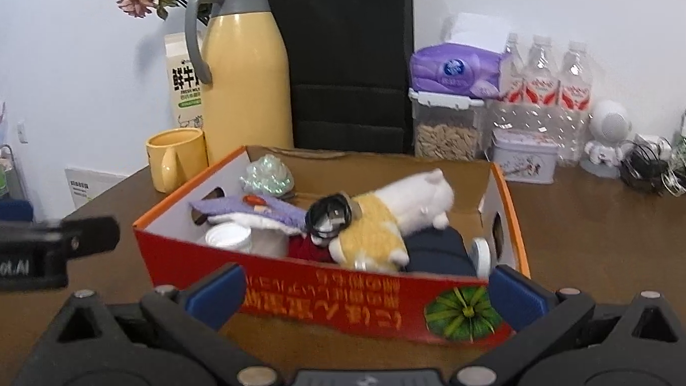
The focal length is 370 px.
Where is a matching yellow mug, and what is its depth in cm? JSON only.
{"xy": [177, 158], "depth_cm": 48.3}
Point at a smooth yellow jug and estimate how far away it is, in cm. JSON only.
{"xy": [245, 78], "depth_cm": 47.8}
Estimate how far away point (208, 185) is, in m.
0.399
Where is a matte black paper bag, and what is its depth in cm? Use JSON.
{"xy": [348, 53], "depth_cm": 56.9}
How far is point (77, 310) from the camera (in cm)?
6.5
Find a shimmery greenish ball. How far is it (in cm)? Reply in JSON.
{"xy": [266, 174], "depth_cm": 44.3}
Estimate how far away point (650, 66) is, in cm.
53.1
